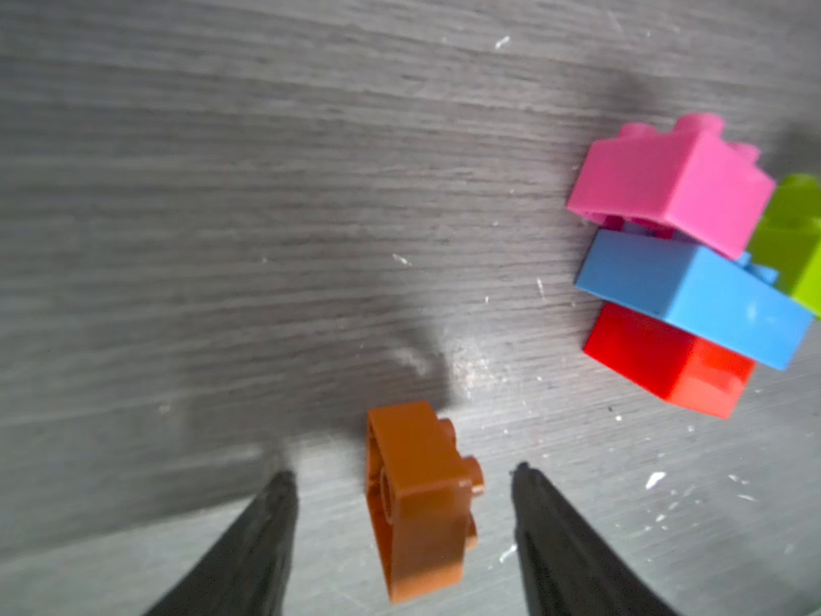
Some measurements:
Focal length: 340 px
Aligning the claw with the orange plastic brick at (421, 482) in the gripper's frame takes 0 cm to the right and 2 cm up.
